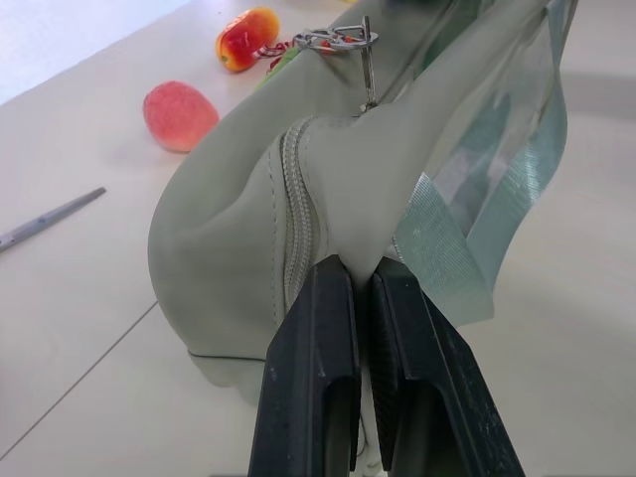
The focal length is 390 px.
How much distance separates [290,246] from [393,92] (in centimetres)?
8.4

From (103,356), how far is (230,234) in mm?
202

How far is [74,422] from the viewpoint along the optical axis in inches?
9.04

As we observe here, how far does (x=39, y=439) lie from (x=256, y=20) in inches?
17.92

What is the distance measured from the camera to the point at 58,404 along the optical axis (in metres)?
0.237

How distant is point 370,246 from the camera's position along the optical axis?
86mm

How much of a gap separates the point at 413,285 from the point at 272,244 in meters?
0.045

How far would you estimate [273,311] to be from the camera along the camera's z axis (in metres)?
0.118

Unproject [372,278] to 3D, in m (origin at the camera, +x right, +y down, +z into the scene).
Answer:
(0.011, 0.008, 0.083)

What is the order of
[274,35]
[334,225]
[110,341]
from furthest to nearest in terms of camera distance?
[274,35]
[110,341]
[334,225]

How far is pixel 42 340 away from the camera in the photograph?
0.266 m

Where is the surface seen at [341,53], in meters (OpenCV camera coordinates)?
(0.009, -0.069, 0.145)

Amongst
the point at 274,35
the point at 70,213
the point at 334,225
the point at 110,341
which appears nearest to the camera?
the point at 334,225

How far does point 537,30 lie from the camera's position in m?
0.143

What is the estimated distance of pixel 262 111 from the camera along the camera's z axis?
0.133 meters

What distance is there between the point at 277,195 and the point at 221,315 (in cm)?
4.6

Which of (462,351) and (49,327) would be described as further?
(49,327)

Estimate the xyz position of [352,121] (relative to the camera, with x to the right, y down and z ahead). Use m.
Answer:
(0.010, -0.034, 0.112)

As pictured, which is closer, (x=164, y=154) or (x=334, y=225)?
(x=334, y=225)

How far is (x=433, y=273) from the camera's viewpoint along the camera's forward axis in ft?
0.406

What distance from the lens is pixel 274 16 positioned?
1.615ft

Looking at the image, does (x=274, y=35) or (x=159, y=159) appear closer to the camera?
(x=159, y=159)
